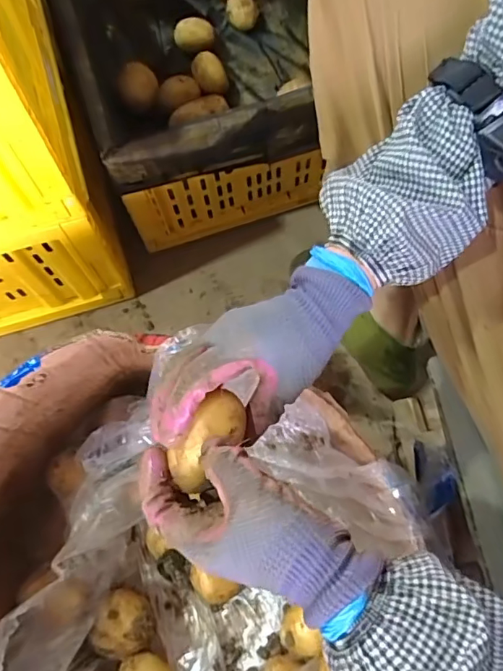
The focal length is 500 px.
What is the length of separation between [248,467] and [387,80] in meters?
0.32

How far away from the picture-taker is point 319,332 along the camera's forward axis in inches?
13.55

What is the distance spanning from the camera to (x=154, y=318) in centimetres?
75.7

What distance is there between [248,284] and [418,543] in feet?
1.55

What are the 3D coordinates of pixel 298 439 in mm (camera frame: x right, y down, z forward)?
(45, 99, 477)

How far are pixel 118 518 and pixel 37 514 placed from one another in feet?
0.47

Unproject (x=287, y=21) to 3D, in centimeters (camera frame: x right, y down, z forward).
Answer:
(6.6, -58.2, 93.0)

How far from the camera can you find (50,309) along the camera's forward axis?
0.73 meters

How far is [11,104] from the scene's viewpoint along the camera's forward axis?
0.41 meters

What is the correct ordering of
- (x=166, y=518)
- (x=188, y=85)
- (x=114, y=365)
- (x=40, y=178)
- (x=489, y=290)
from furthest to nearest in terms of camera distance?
(x=188, y=85)
(x=114, y=365)
(x=40, y=178)
(x=489, y=290)
(x=166, y=518)

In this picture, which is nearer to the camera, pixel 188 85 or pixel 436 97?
pixel 436 97

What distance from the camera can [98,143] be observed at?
612 mm

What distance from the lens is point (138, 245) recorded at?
0.76 metres

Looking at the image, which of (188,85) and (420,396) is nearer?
(420,396)

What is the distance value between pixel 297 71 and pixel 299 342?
28.17 inches

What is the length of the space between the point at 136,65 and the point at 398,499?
0.81 metres

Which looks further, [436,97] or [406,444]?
[406,444]

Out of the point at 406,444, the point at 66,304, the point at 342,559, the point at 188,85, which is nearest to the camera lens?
the point at 342,559

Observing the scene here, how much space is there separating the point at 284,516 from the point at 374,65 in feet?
1.14

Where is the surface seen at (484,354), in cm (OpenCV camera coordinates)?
(18.2, 1.5, 39.1)

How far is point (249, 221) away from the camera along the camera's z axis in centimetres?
79.7

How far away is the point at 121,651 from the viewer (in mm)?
550

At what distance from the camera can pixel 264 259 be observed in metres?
0.79
